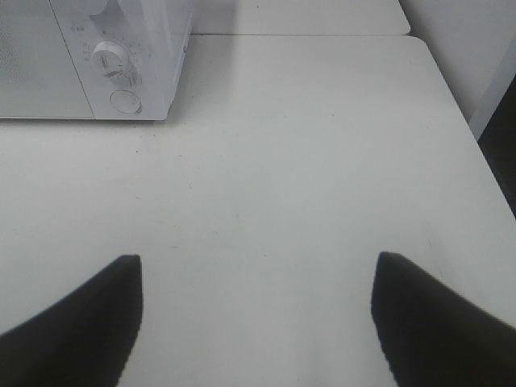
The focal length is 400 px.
> Is the knob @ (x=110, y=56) in the direction the gripper goes when it moves left in the camera image?
yes
> To push the knob away from the gripper, which side of it should your hand go on, right or left, as seen from the camera?
right
